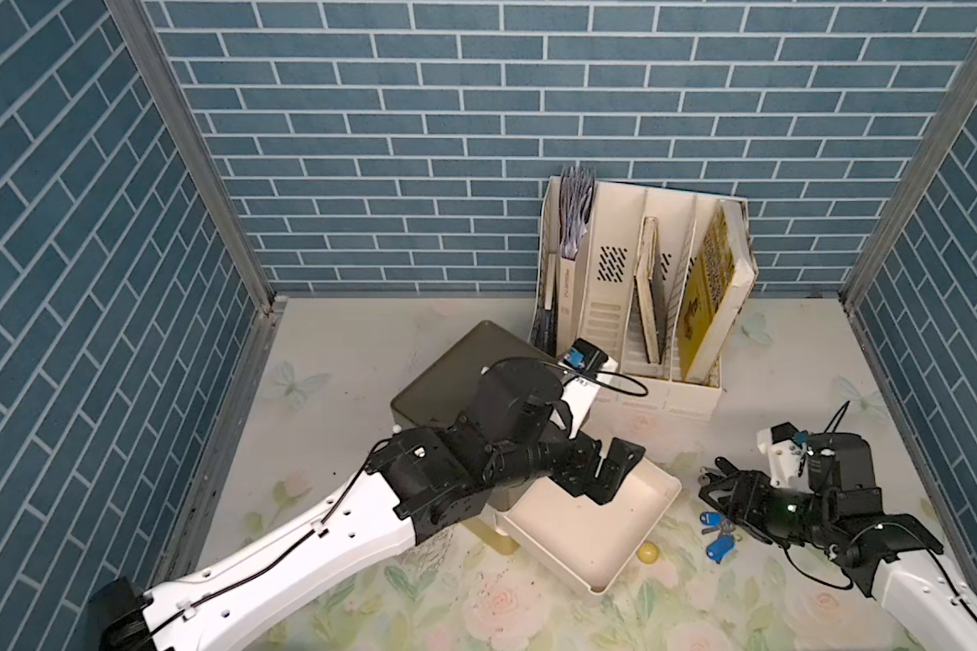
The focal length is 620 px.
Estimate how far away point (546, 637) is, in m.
0.830
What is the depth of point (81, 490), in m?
0.767
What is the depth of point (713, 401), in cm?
101.8
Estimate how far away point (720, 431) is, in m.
1.032
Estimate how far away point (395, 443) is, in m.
0.512
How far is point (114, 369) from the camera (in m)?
0.830
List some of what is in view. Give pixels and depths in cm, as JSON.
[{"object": "yellow cover book", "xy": [726, 274], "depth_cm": 91.6}, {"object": "blue spine book", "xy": [574, 225], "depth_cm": 90.1}]
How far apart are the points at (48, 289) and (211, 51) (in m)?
0.417
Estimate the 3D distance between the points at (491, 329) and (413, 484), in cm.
43.2
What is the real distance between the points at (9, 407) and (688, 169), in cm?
98.2
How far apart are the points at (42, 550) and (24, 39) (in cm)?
57.2
